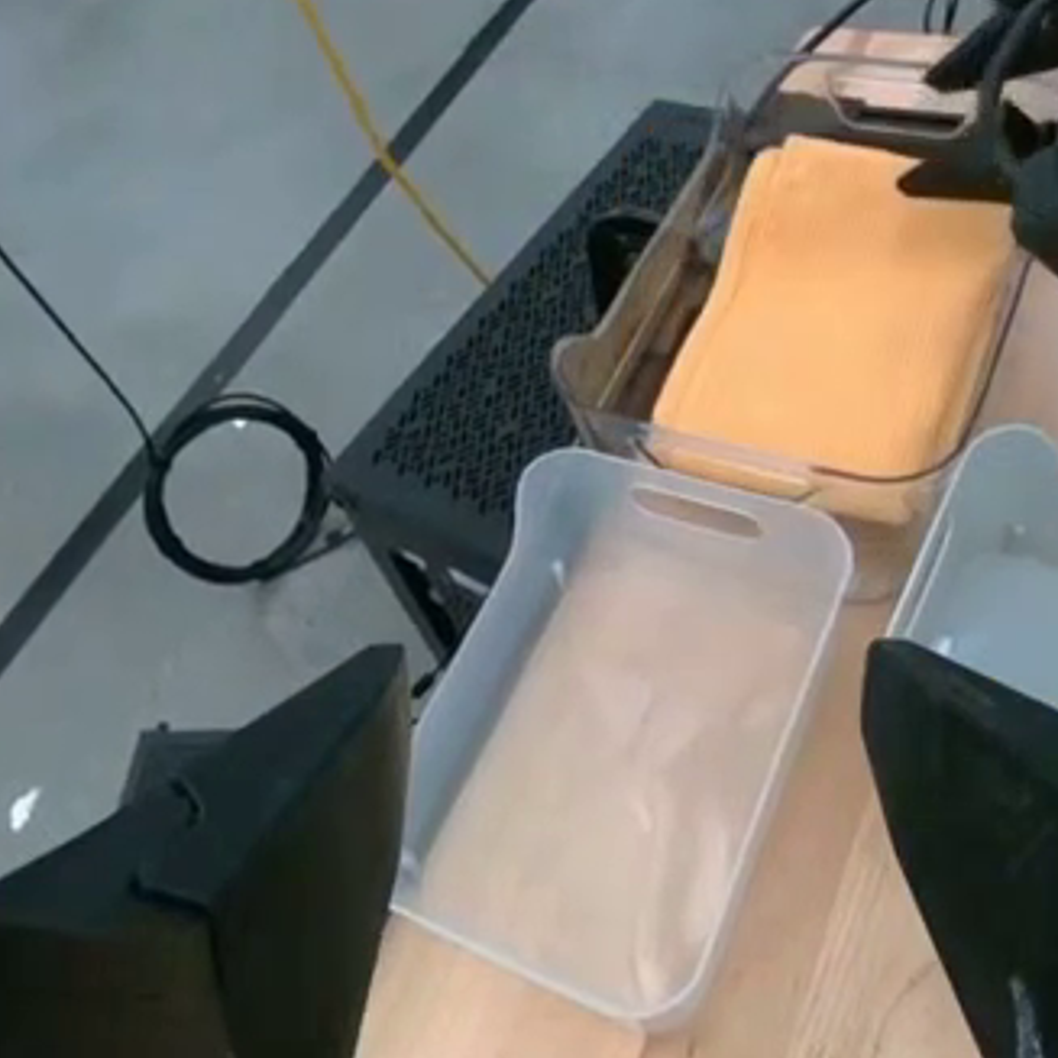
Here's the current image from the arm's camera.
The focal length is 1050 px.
1. Can I get the width of the orange cloth at (829, 363)?
It measures about 0.13 m.
2. Depth to the orange cloth at (829, 363), please.
Somewhere near 0.49 m.
